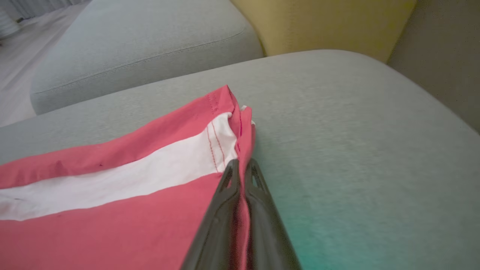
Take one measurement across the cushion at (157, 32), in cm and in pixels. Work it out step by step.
Actual span ≈ 52.2 cm
Endpoints: (41, 63), (239, 12)
Span in the image = sqrt((239 - 41)^2 + (63 - 12)^2) = 204 px
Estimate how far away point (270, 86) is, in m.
0.230
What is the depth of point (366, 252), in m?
0.112
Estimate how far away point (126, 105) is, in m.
0.236
